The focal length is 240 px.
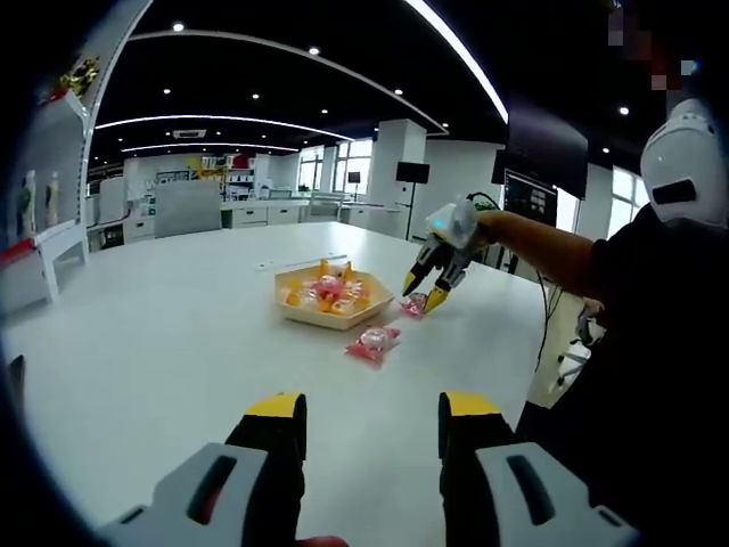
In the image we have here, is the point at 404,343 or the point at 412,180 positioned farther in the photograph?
the point at 412,180

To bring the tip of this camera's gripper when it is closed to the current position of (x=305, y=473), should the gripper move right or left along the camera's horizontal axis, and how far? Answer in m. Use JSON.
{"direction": "left", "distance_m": 0.048}

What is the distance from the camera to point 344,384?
0.794 ft

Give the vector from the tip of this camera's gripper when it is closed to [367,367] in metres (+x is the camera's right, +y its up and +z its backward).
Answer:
(-0.003, -0.056, -0.149)

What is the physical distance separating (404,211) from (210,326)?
13.978 ft

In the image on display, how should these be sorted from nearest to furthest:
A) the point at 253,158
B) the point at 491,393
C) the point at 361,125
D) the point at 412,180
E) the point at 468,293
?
the point at 491,393, the point at 468,293, the point at 412,180, the point at 361,125, the point at 253,158

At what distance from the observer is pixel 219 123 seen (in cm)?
402.0

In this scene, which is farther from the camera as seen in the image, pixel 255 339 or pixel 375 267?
pixel 375 267

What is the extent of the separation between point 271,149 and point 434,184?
4.423 meters

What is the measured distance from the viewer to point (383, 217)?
3.867m

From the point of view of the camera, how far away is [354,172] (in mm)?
5084

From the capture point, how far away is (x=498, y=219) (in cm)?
37.6

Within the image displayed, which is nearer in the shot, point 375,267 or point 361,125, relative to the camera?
point 375,267

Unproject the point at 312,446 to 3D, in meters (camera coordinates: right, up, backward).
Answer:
(-0.050, -0.141, -0.162)

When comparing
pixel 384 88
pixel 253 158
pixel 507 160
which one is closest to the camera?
pixel 507 160

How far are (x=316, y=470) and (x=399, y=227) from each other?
4.298 meters

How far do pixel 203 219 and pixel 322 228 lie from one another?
2.613ft

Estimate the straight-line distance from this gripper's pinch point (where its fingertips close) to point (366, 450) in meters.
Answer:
0.104

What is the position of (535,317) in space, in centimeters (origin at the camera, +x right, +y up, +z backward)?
(37.3, -8.9, -45.0)

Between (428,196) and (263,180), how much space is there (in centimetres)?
433.5

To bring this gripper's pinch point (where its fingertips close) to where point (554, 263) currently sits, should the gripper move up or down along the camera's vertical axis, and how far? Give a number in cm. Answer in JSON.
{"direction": "up", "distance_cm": 7.5}

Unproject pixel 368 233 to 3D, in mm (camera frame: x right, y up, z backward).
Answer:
(-17, 221, -1166)

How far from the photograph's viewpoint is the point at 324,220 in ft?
9.499

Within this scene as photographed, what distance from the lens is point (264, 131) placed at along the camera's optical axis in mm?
5054

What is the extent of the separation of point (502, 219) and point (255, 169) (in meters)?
6.823

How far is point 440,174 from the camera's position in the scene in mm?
4806

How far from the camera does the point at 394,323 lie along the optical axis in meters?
0.382
